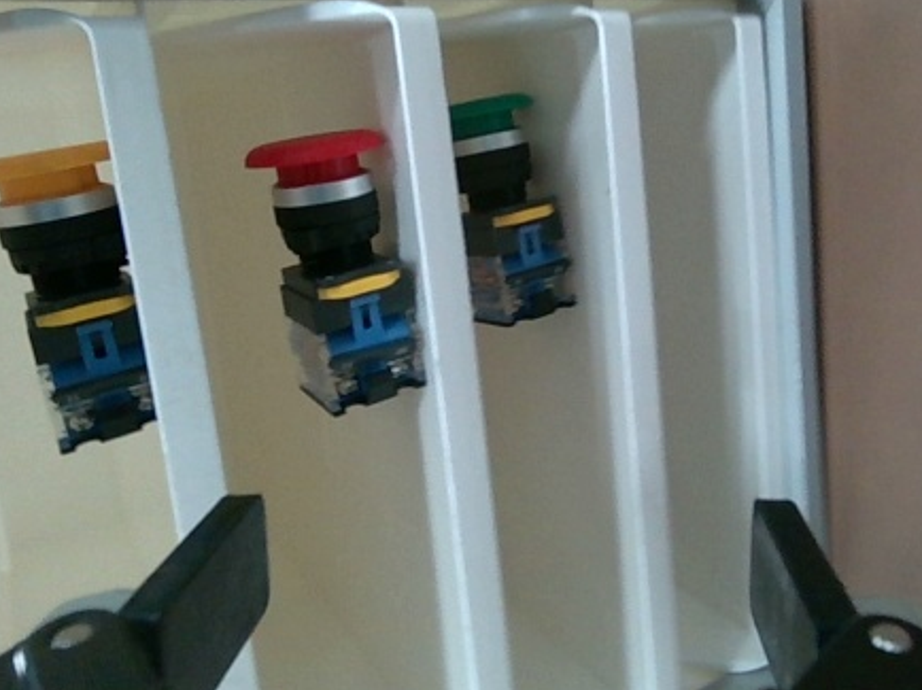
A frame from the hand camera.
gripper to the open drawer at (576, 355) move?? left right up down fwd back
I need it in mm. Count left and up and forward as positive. -16, +9, +126
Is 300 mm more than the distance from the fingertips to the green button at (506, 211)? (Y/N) Y.
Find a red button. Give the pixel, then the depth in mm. (338, 264), 233 mm
